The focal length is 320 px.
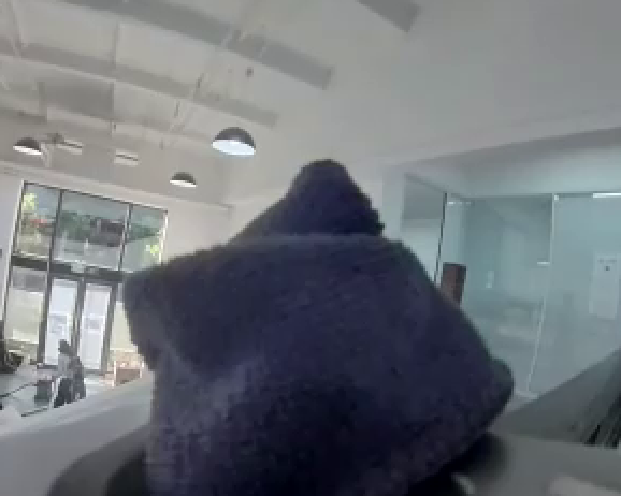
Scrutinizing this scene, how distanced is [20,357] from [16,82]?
450.6 cm

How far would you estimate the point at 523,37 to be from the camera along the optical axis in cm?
158.0

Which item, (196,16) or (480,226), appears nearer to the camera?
(196,16)

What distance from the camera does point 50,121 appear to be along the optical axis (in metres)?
3.885

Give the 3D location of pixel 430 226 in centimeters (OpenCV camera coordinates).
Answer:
(119.6, -20.7, 319.3)

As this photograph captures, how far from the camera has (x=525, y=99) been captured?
5.310ft

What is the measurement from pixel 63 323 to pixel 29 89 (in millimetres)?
3928

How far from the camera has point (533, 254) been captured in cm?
286.6

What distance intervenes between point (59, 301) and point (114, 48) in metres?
4.329

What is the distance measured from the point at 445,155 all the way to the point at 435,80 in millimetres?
588

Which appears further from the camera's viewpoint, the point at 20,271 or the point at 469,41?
the point at 20,271

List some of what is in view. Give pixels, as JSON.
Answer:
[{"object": "cloth", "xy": [308, 366]}]

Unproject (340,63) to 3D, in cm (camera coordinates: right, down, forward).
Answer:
(35.2, -186.2, 303.1)

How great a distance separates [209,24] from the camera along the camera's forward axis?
97.50 inches

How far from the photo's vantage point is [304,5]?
2264 millimetres

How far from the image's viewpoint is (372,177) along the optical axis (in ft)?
9.172

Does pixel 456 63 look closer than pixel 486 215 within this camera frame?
Yes

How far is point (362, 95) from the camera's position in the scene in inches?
111.89
